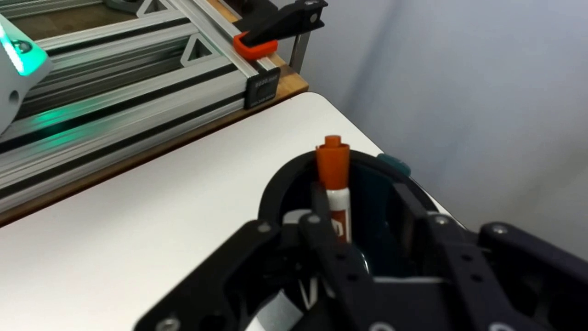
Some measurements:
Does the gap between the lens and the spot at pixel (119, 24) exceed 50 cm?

no

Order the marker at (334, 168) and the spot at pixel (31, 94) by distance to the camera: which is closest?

the marker at (334, 168)

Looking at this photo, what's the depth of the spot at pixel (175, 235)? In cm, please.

23.8 cm

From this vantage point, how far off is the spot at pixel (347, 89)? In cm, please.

112.6 cm

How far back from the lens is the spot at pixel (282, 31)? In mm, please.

321 mm

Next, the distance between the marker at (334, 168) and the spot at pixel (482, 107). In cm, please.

79.8 cm

